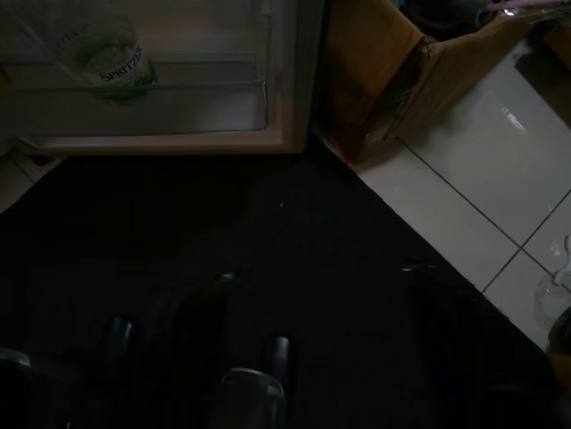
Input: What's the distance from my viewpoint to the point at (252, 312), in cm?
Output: About 64.7 cm from the camera.
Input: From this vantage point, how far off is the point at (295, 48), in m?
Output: The depth is 0.371 m.
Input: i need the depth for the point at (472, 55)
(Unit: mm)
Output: About 428 mm.
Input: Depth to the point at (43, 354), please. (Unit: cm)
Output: 63.4 cm from the camera.
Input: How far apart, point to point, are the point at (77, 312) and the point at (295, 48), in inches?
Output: 23.4 in
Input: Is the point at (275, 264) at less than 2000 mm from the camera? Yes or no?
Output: Yes
